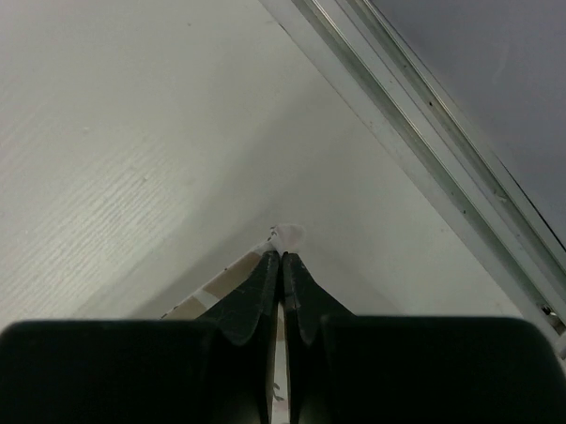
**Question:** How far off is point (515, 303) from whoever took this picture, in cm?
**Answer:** Looks like 23.0 centimeters.

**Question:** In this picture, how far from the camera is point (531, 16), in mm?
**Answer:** Around 154 millimeters.

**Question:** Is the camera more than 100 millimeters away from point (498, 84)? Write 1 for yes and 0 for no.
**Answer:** 1

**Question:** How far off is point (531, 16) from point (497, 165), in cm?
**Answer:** Around 11.3 centimeters.

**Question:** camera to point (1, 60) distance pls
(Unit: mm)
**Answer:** 160 millimeters, roughly.

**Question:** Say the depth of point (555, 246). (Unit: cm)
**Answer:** I'd say 24.3 centimeters.

